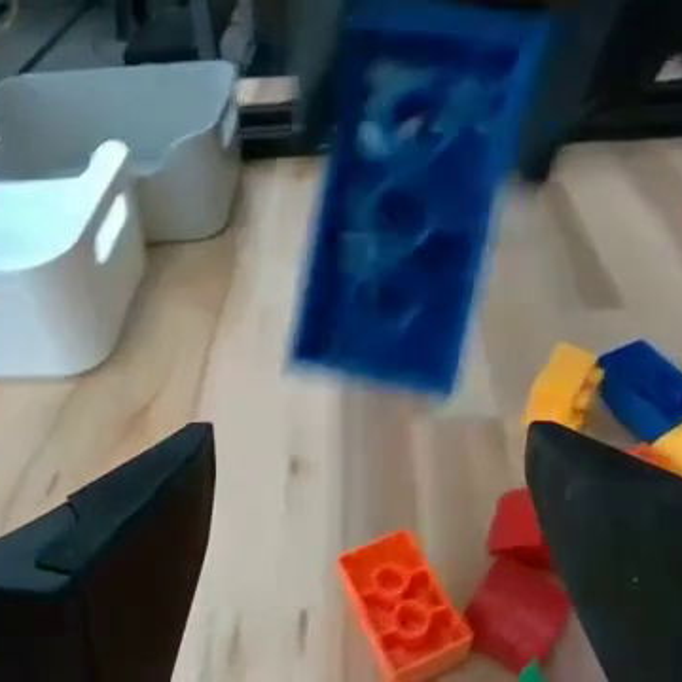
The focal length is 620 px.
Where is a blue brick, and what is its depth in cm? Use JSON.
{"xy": [654, 398], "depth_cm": 28.0}
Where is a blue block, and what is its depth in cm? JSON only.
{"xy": [440, 59], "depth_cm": 10.2}
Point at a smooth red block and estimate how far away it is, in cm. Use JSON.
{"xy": [520, 607], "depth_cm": 21.8}
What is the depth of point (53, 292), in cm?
30.7
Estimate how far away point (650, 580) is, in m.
0.07
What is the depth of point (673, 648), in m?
0.07
